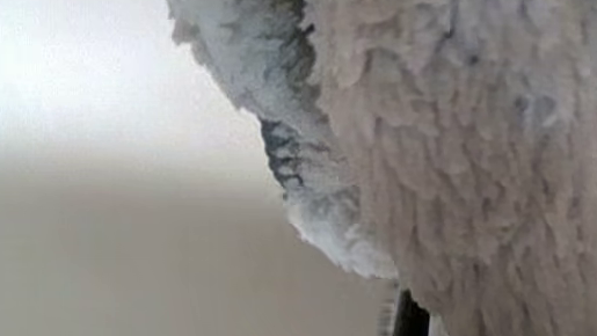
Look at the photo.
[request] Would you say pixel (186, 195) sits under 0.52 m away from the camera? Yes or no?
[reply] yes
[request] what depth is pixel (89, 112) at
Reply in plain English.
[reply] Roughly 0.234 m from the viewpoint.
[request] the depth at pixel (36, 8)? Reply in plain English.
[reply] It's about 0.222 m away.
